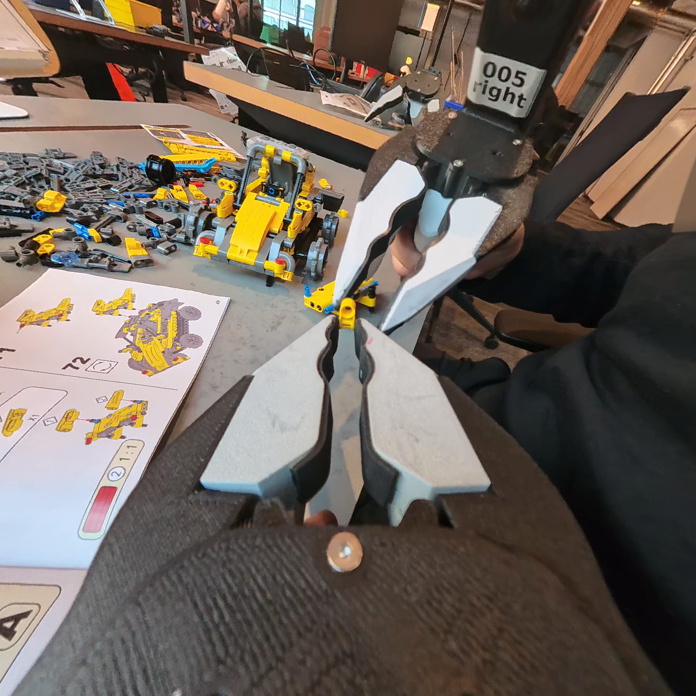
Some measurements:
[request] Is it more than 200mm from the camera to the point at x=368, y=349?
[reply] Nope.
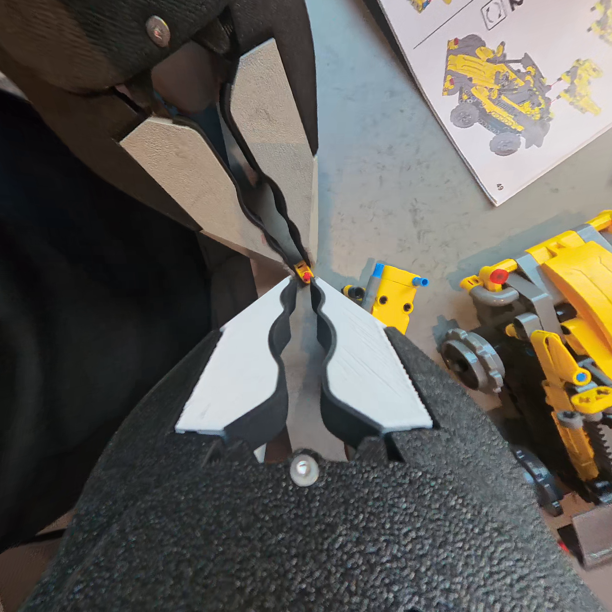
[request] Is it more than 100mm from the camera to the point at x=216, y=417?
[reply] Nope.
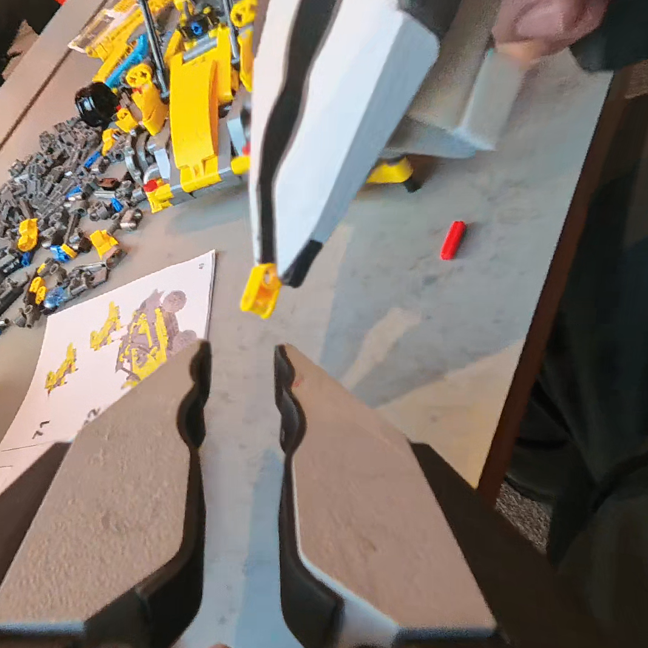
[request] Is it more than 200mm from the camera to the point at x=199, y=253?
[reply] Yep.
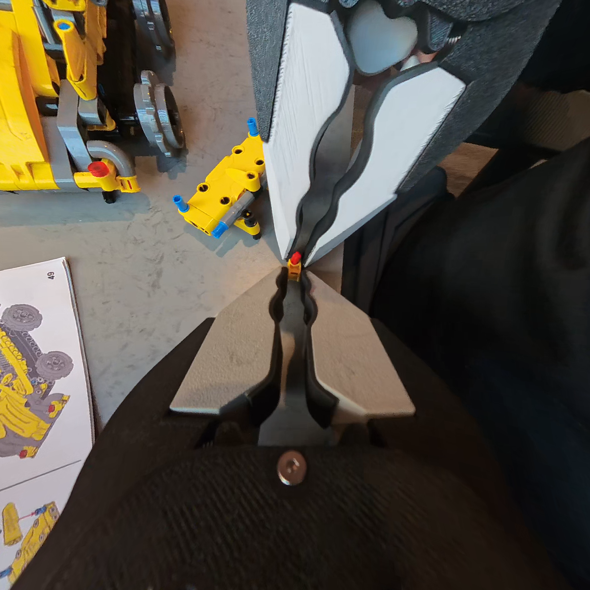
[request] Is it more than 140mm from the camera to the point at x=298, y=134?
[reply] Nope.
